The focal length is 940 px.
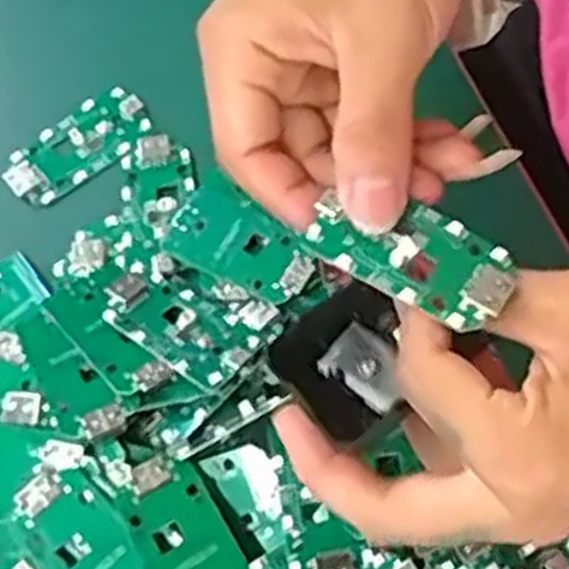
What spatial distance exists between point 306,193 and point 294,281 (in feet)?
0.294

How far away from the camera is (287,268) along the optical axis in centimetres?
37.7

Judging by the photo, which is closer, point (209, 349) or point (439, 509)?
point (439, 509)

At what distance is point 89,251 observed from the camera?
15.80 inches

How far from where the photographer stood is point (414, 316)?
272 millimetres

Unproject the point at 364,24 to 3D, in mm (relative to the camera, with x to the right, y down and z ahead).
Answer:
(23, -76, 269)

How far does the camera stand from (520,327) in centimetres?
26.6

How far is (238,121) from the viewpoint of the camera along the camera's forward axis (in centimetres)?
28.6

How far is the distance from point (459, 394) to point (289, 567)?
0.372 ft

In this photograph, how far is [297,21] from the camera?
278 mm

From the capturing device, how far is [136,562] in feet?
1.128

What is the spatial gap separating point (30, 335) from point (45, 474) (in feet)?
0.188

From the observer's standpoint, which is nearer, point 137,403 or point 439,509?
point 439,509

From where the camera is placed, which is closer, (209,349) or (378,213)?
(378,213)

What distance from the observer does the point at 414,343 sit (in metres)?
0.269

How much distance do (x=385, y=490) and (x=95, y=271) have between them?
0.171 meters

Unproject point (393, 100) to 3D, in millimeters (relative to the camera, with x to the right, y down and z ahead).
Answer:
(32, -54, 271)

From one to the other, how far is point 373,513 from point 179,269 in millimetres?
155

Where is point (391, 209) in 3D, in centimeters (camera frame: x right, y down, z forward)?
(3.2, -2.2, 27.8)

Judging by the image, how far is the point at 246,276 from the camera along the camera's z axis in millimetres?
382

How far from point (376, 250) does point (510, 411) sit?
0.208ft
